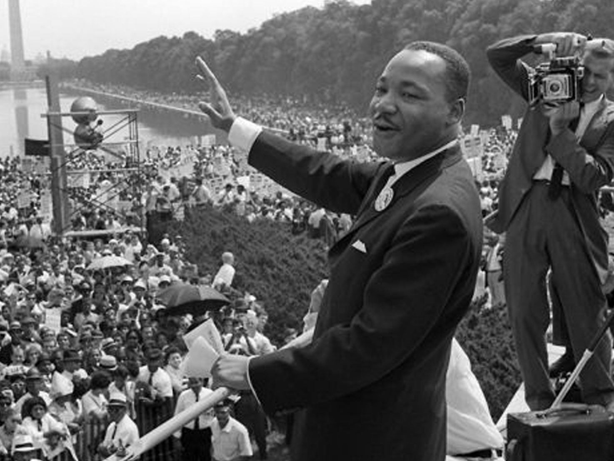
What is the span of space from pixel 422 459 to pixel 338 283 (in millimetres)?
443

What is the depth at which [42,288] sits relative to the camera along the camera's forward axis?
53.3 ft

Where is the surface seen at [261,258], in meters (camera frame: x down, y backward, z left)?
(0.49, -19.68, 0.80)

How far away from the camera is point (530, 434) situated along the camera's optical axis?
3.54m

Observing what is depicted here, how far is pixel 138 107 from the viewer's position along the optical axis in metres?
27.6

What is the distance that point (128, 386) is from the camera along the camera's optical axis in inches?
414

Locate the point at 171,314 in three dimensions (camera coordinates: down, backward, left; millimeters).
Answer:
(1002, -13233, 1606)

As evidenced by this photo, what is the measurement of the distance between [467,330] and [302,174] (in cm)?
819

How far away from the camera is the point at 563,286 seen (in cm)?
455

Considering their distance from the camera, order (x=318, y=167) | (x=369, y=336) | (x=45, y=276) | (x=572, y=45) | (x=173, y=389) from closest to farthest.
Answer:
(x=369, y=336) < (x=318, y=167) < (x=572, y=45) < (x=173, y=389) < (x=45, y=276)

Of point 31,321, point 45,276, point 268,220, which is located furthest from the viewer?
point 268,220

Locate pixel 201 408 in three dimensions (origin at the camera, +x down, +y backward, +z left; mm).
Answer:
(457, -2864, 271)

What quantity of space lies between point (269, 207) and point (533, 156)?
22.3 meters

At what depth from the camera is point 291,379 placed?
2.38 m

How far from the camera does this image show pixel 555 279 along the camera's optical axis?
4.58 meters

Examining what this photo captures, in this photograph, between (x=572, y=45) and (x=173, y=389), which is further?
(x=173, y=389)

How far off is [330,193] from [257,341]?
9044 millimetres

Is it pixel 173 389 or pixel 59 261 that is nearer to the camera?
pixel 173 389

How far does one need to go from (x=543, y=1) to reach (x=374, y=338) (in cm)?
5877

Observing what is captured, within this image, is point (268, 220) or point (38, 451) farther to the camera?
point (268, 220)

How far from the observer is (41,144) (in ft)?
81.8

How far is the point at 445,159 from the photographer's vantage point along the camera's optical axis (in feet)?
8.56

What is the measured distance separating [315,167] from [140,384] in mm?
7826
